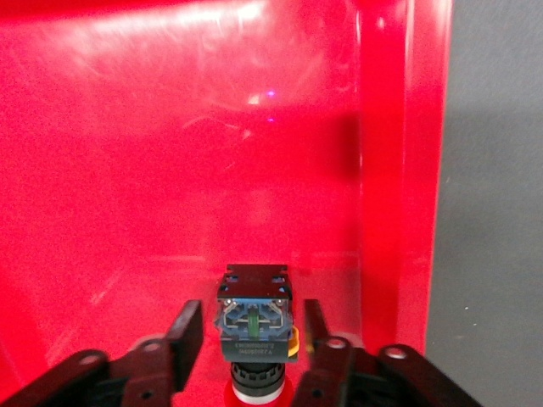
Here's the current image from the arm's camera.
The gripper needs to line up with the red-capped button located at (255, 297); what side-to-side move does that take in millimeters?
Right 2 millimeters.
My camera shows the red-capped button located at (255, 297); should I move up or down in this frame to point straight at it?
Up.
